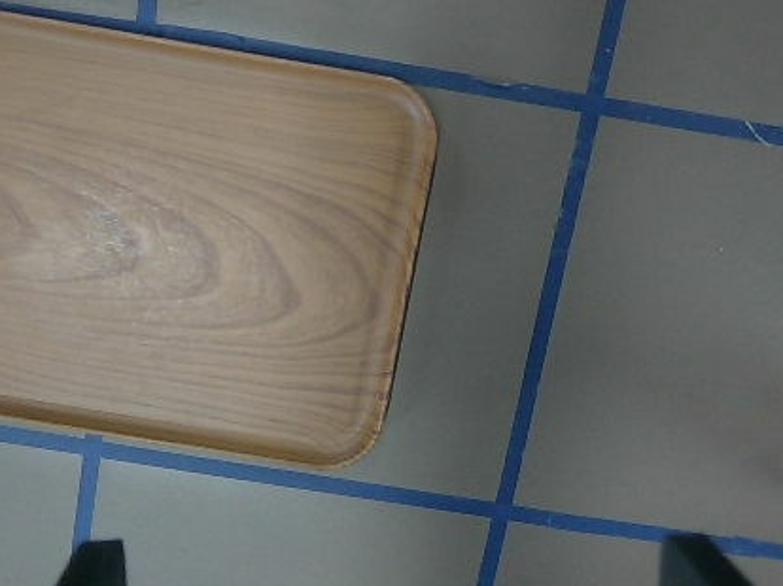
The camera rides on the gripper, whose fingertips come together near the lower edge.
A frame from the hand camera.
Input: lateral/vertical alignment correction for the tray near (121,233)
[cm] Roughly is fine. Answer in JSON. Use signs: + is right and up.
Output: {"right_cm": -12, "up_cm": 3}
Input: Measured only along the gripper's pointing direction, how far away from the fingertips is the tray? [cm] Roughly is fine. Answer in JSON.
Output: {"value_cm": 33}
